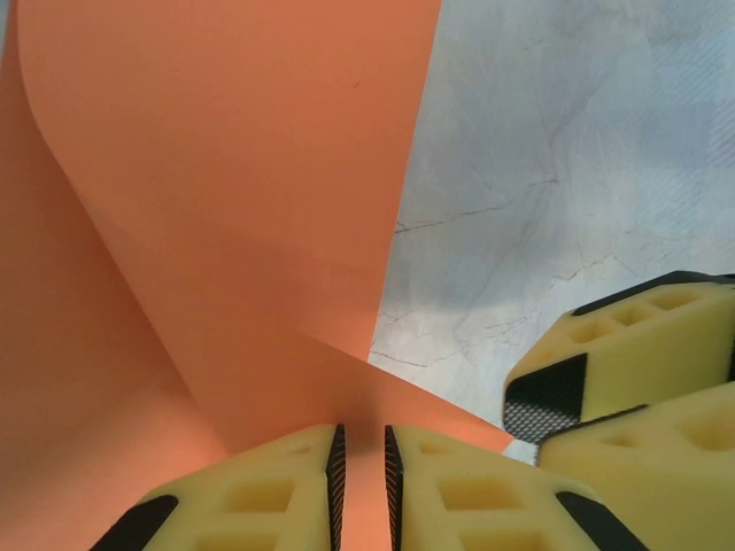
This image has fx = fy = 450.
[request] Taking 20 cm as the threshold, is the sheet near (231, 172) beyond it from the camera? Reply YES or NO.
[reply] NO.
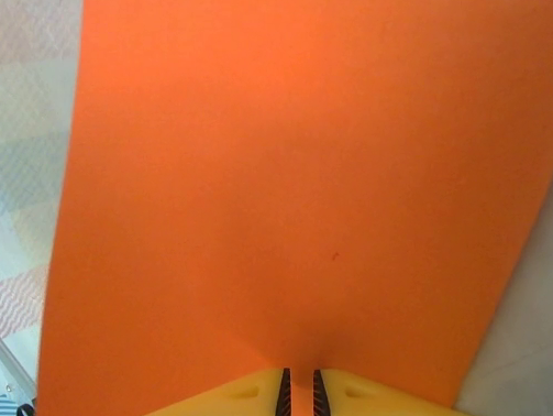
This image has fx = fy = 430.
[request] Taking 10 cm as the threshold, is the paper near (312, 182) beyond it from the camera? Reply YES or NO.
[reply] NO.
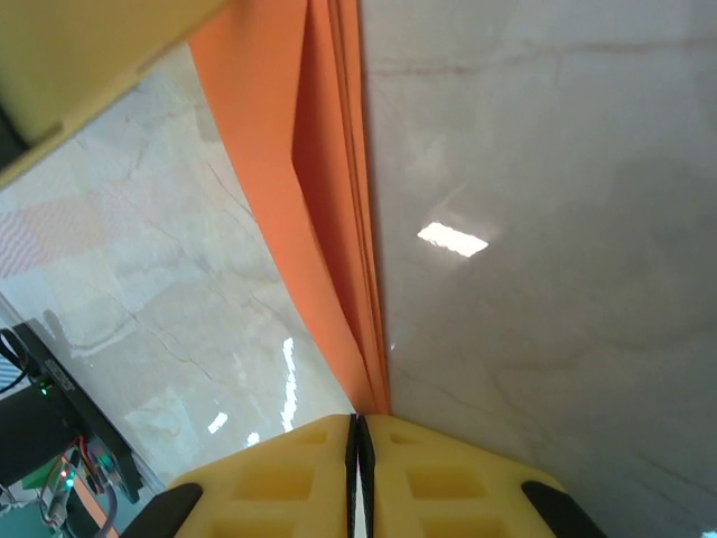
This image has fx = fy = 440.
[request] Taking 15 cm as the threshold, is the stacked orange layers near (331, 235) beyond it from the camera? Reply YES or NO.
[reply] NO.
